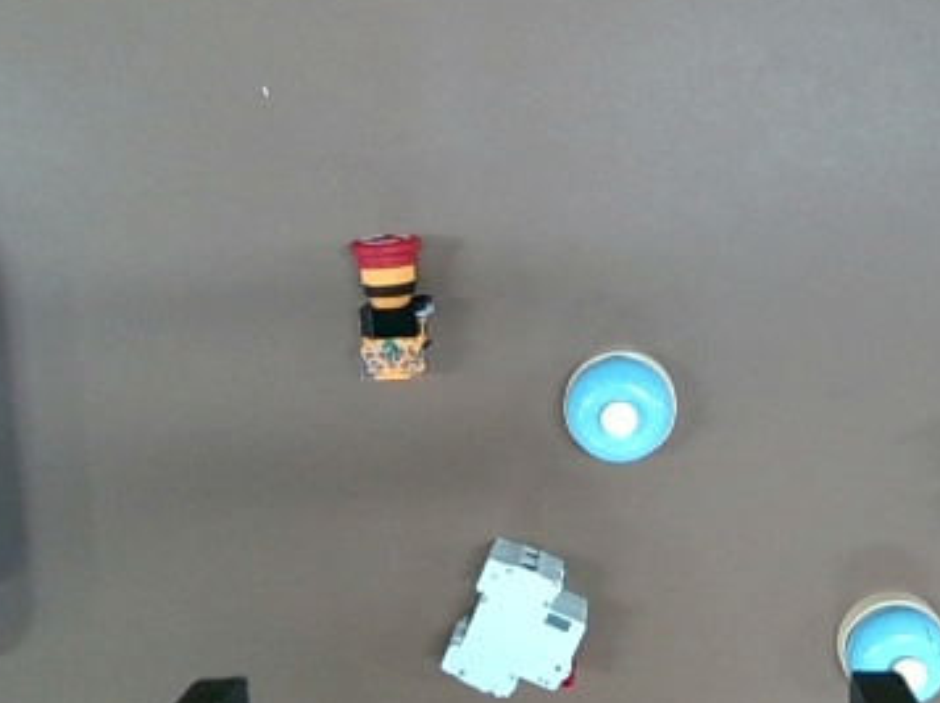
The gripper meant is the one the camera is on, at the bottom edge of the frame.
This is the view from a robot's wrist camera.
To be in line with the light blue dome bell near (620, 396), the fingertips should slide 1.6 centimeters to the right.
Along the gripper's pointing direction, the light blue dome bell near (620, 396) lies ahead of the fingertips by 39.0 centimeters.
